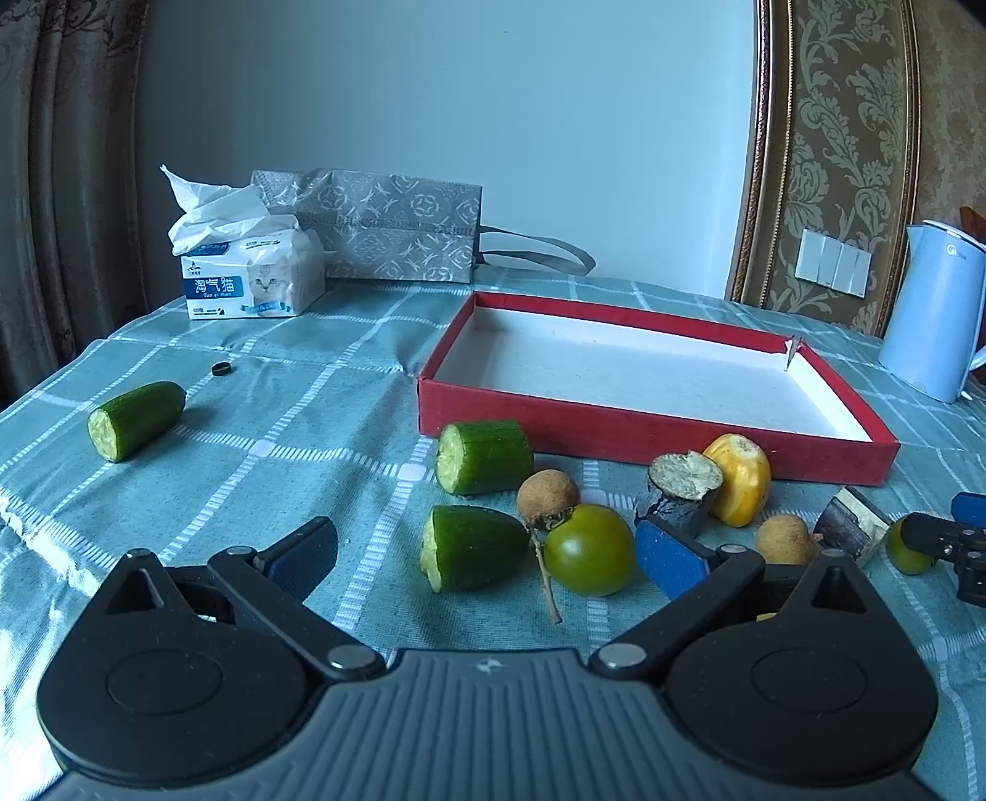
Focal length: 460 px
If the image were flipped left-to-right, on which side of the tissue pack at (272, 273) would the round green fruit at (590, 549) be, right or left?
left
If the arm is centered on the round green fruit at (590, 549) and needs to be centered on the tissue pack, does it move left or right in the camera view?
left
